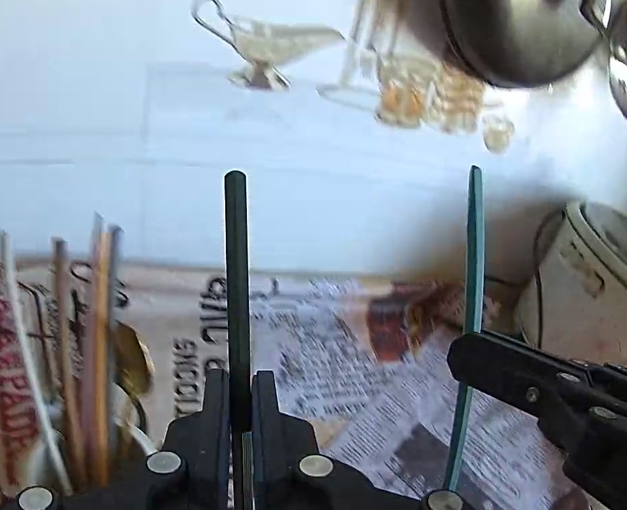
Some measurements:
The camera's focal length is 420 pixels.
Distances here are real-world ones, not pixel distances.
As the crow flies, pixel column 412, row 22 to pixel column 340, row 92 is 10 cm.
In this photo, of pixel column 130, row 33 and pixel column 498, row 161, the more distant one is pixel column 498, row 161.
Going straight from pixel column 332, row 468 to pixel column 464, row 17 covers 36 cm.
